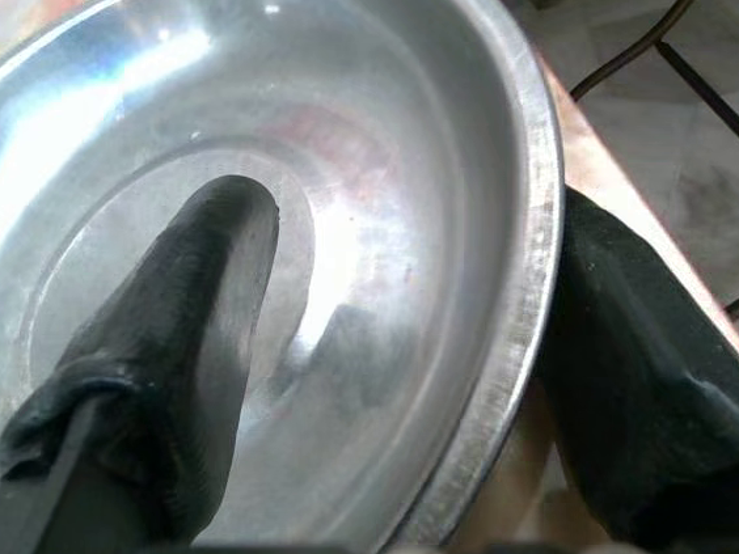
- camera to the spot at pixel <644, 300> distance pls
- Approx. 60 mm.
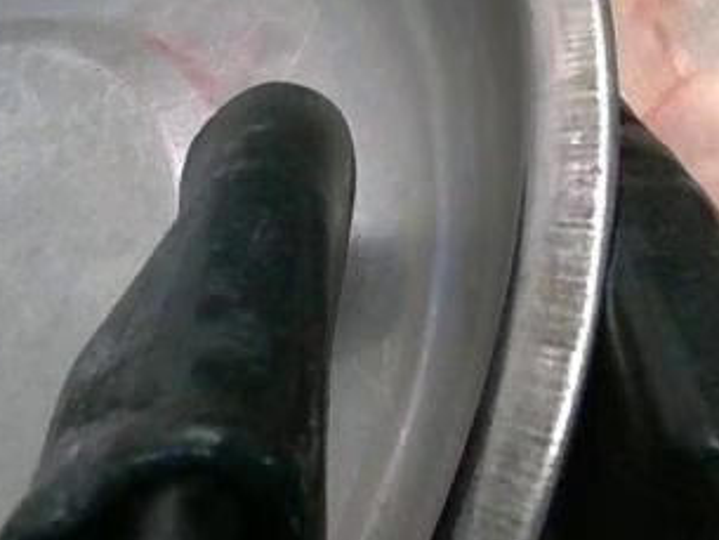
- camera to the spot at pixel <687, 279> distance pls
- Approx. 62 mm.
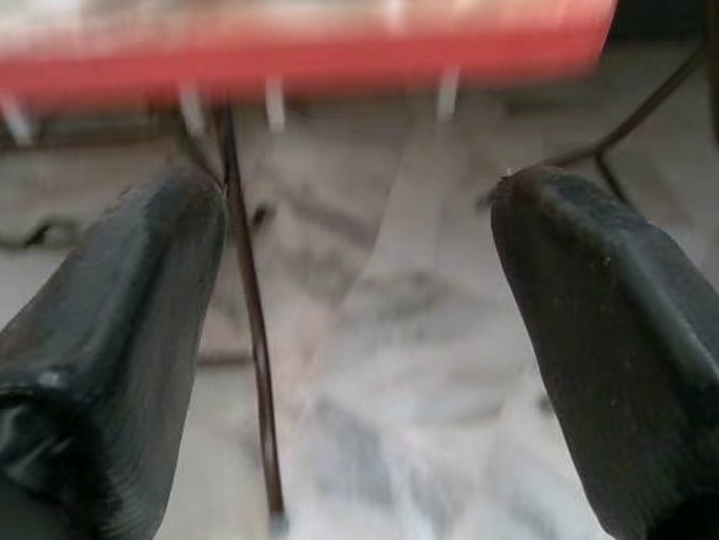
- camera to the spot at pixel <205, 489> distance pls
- Approx. 818 mm.
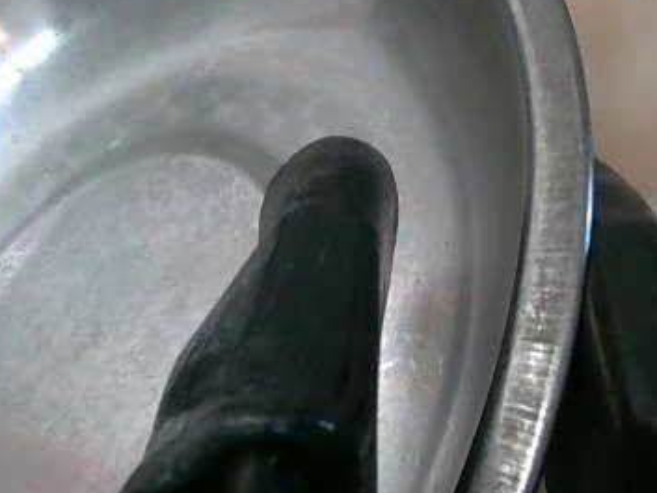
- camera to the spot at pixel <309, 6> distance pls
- Approx. 156 mm.
